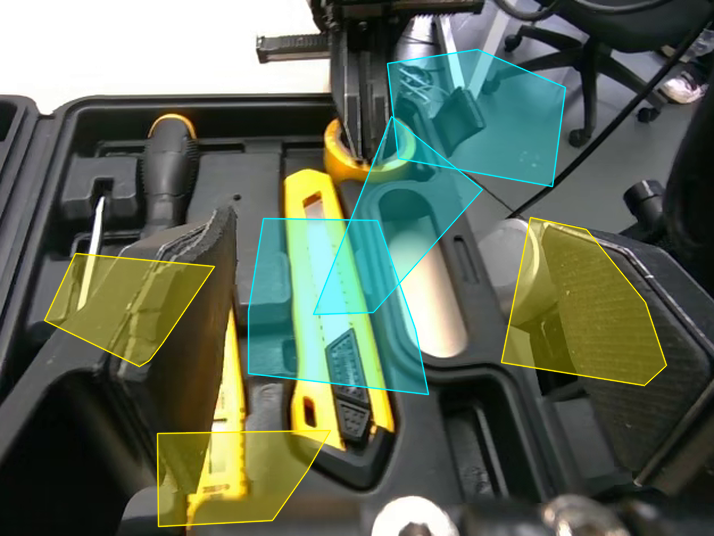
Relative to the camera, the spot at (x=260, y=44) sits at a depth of 25.6 centimetres.
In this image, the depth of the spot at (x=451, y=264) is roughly 21.2 centimetres.
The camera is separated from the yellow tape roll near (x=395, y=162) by 23.8 centimetres.
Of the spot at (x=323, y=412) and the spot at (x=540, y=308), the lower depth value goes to the spot at (x=323, y=412).
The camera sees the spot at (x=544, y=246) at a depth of 10.0 centimetres.
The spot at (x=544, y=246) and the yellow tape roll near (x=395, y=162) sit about 14.9 centimetres from each other.
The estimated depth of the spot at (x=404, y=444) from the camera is 16.6 centimetres.
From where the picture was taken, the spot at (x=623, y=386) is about 7.2 centimetres away.
